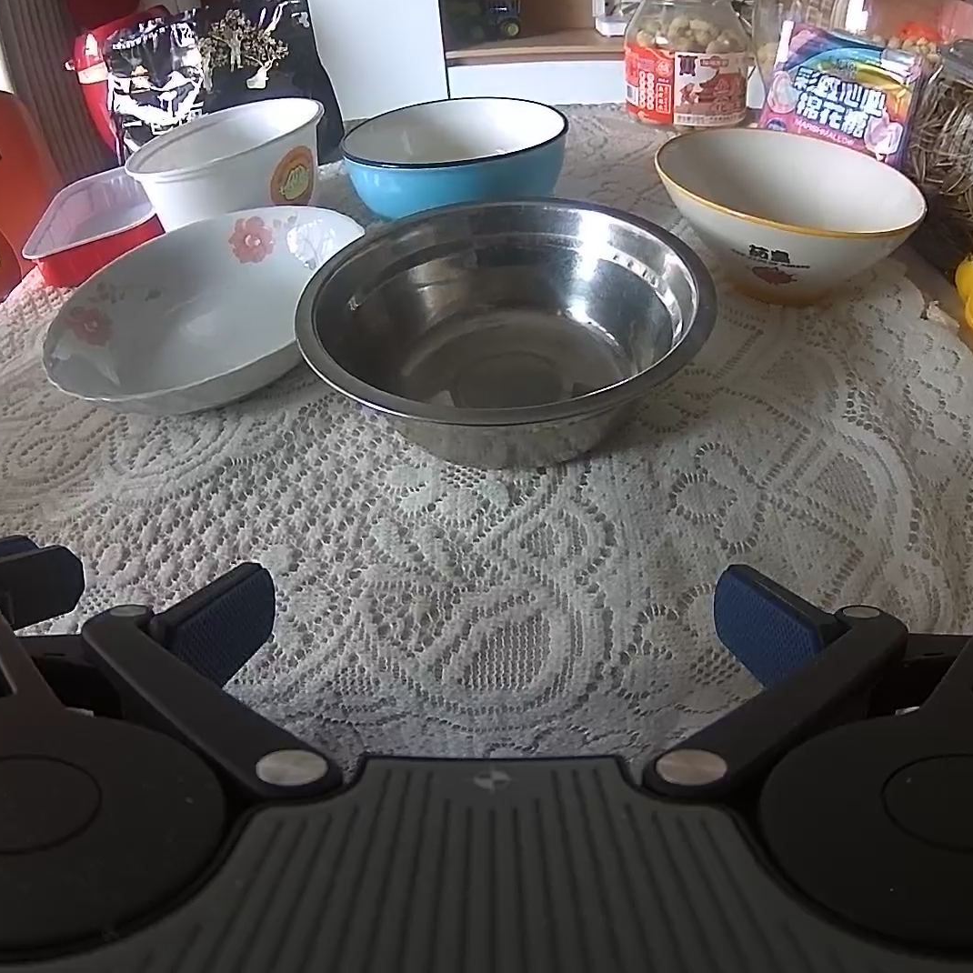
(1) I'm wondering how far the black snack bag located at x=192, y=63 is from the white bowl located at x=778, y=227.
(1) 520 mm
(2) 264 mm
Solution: 1
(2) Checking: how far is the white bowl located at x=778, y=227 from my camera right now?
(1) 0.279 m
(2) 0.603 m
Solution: 1
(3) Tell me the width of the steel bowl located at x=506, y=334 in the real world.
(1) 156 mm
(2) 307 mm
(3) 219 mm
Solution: 1
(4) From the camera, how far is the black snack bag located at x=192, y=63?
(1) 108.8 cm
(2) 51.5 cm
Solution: 2
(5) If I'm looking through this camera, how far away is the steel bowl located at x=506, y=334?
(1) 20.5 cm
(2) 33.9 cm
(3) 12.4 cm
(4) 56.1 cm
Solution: 2
